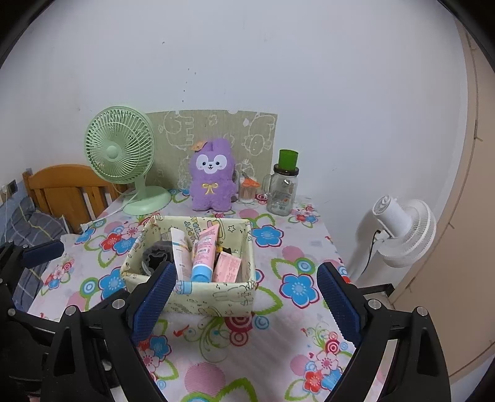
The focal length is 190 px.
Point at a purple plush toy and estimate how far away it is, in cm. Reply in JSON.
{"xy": [212, 189], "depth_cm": 53.1}
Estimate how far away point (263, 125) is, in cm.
56.1
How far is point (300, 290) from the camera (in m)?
0.337
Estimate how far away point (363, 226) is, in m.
0.756
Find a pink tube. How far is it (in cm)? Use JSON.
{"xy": [205, 251], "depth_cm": 27.6}
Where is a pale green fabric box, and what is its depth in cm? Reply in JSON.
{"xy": [220, 299], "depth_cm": 24.4}
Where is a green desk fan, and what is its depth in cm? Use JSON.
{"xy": [119, 138], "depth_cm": 35.9}
